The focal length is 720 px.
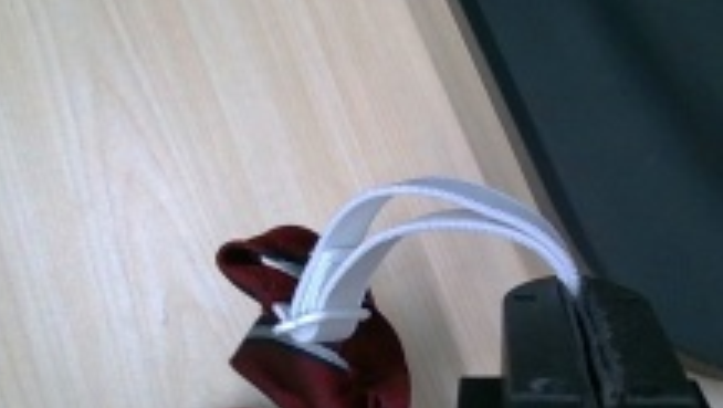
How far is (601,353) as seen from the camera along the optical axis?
0.08m

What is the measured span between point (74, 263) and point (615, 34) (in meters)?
0.21

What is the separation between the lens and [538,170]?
22.7 centimetres

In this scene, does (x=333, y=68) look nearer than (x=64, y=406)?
No

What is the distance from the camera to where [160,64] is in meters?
0.29

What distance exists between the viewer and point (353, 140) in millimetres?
265

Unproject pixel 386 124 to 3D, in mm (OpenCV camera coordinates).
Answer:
(10, -28, 265)

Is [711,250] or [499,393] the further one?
[711,250]

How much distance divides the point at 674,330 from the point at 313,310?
12.8 centimetres

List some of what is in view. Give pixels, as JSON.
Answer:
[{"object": "white elastic strap", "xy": [426, 223]}]

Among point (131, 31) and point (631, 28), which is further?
point (131, 31)

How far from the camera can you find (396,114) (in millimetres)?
265

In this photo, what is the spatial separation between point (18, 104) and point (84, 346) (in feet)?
0.31

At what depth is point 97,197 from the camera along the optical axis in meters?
0.27

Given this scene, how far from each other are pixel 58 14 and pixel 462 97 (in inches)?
6.02

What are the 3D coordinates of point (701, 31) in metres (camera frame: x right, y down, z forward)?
(0.124, -0.064, 0.253)

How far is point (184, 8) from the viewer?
29.1 cm

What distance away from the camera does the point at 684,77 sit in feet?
0.82
